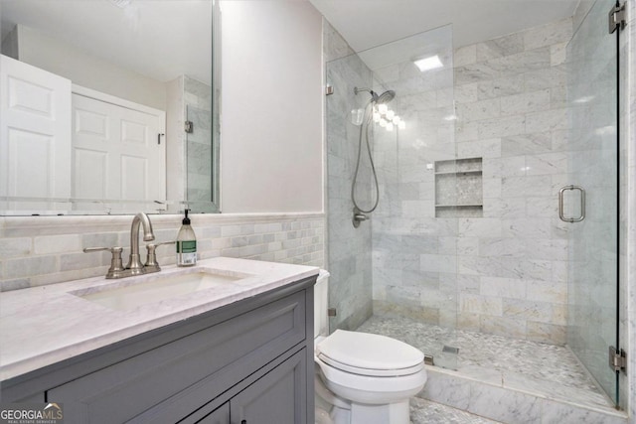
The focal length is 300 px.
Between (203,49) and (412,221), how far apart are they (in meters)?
1.72

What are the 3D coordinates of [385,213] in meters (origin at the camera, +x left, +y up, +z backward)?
(-0.53, -0.02, -2.32)

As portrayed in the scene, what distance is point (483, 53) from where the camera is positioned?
8.45 feet

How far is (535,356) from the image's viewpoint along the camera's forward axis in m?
2.07

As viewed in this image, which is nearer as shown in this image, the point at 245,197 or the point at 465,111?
the point at 245,197

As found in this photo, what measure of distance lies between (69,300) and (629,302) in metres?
2.14

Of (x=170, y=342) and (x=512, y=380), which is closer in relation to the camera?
(x=170, y=342)

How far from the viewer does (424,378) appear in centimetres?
135

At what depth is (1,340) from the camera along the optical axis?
44 centimetres

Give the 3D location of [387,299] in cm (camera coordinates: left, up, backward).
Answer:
(-55, -70, -236)

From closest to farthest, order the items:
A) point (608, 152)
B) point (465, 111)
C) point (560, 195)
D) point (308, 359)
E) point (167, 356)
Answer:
point (167, 356) → point (308, 359) → point (608, 152) → point (560, 195) → point (465, 111)

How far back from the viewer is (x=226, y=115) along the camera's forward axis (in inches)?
54.1

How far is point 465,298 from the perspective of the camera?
8.48 feet

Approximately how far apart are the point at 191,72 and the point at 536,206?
8.55ft

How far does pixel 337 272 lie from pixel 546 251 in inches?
65.8

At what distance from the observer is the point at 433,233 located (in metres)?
2.15

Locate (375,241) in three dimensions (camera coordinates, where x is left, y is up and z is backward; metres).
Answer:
(-0.46, -0.24, -2.39)

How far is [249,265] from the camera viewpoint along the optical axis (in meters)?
1.09

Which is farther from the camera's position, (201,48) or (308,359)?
(201,48)

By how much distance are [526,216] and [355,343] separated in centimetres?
185

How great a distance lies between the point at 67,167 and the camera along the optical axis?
85cm

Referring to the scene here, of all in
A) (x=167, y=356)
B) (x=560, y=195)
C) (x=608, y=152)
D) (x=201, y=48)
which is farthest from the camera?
(x=560, y=195)

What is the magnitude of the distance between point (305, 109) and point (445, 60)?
3.34ft
